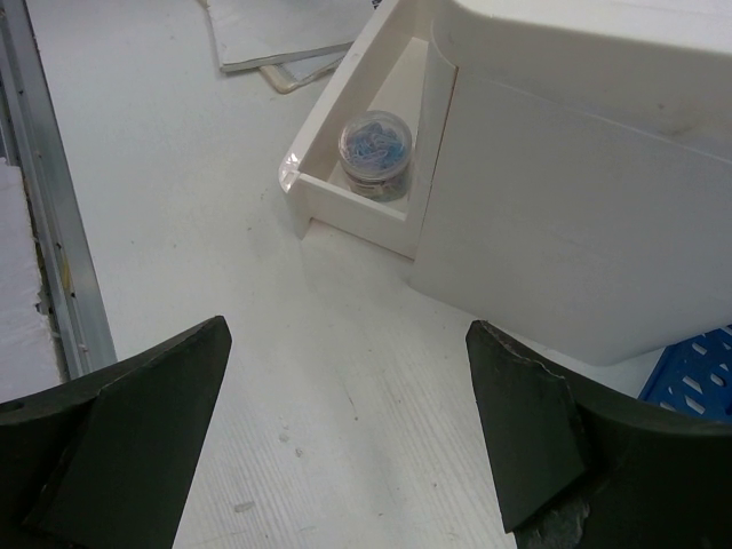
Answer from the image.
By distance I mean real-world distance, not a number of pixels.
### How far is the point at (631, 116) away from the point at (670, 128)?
1.3 cm.

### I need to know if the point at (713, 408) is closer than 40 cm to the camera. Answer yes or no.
Yes.

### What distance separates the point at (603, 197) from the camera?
18.4 cm.

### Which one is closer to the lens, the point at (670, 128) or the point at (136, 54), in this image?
The point at (670, 128).

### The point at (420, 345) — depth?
35.3 cm.

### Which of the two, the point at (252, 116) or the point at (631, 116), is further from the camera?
The point at (252, 116).

